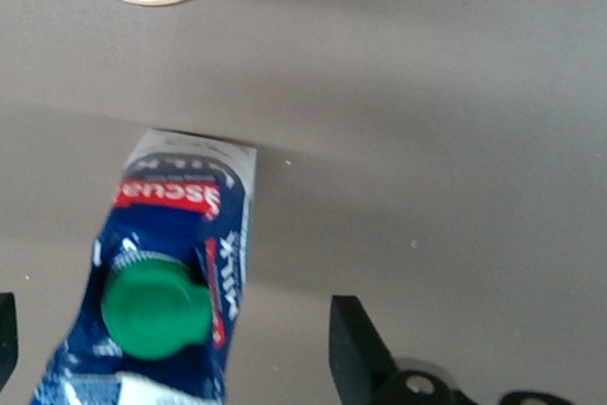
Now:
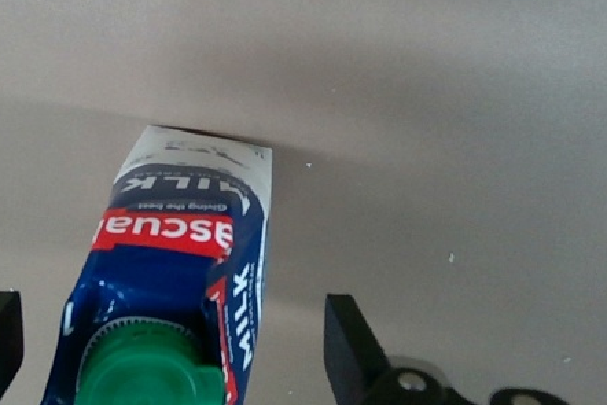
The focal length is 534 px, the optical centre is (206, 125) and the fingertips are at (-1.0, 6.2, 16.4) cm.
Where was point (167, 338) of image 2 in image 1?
[169, 265]
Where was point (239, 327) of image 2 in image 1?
[226, 283]
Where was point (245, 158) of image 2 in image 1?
[232, 152]
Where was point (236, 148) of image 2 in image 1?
[225, 146]
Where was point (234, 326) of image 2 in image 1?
[221, 281]
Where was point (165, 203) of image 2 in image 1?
[167, 176]
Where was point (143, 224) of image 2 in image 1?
[151, 189]
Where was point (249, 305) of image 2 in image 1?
[234, 268]
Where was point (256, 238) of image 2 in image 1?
[239, 212]
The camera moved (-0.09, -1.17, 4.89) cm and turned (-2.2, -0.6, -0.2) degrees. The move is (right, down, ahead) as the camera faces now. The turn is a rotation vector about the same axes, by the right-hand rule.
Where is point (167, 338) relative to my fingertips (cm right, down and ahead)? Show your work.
Match in image 1: (169, 265)
Lens distortion: small
Corrected for the turn = (169, 265) rotated by (2.2, 0.6, 0.2) degrees = (174, 243)
Parallax in y = 243 − 338 = -95 px
Pixels from centre = 243 − 125 = 118 px
Depth = (focal length × move down − pixels from centre × move ahead) ÷ parallax = (534 × (-1.17) − 118 × 4.89) ÷ (-95) = (-624.78 − 577.02) ÷ (-95) = -1201.8 ÷ (-95) = 12.7 cm
Right of the camera = (x − centre x) × depth ÷ focal length = (167 − 206) × 12.7 ÷ 534 = -0.9 cm
Down from the camera = (y − centre y) × depth ÷ focal length = (338 − 125) × 12.7 ÷ 534 = 5.1 cm
Offset = (right, down, depth) − fingertips = (-0.9, 5.1, 12.7) − (-1.0, 6.2, 16.4) = (0.1, -1.1, -3.7) cm
Between the fingers? maybe
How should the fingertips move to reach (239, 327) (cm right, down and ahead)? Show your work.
Match in image 1: (226, 283)
Lens distortion: small
Corrected for the turn = (226, 283) rotated by (2.2, 0.6, 0.2) degrees = (231, 261)
Parallax in y = 261 − 327 = -66 px
Pixels from centre = 261 − 125 = 136 px
Depth = (focal length × move down − pixels from centre × move ahead) ÷ parallax = (534 × (-1.17) − 136 × 4.89) ÷ (-66) = (-624.78 − 665.04) ÷ (-66) = -1289.82 ÷ (-66) = 19.5 cm
Right of the camera = (x − centre x) × depth ÷ focal length = (239 − 206) × 19.5 ÷ 534 = 1.2 cm
Down from the camera = (y − centre y) × depth ÷ focal length = (327 − 125) × 19.5 ÷ 534 = 7.4 cm
Offset = (right, down, depth) − fingertips = (1.2, 7.4, 19.5) − (-1.0, 6.2, 16.4) = (2.2, 1.2, 3.1) cm
Between the fingers? no
